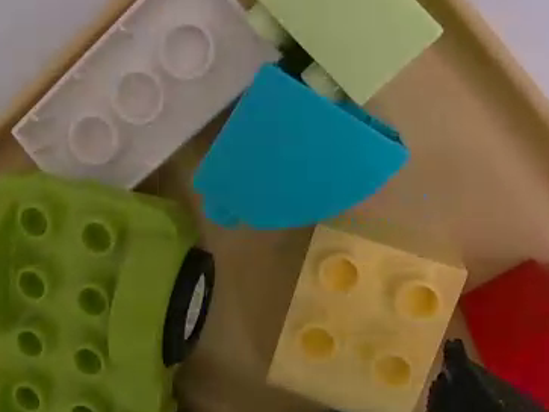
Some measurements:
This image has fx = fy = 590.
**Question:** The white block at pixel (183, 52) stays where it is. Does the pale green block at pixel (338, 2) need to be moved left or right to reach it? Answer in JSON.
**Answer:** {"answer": "left"}

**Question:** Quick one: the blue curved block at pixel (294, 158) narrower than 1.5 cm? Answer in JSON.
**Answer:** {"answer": false}

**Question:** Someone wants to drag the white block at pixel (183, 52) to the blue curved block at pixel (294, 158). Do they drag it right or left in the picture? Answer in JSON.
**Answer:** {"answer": "right"}

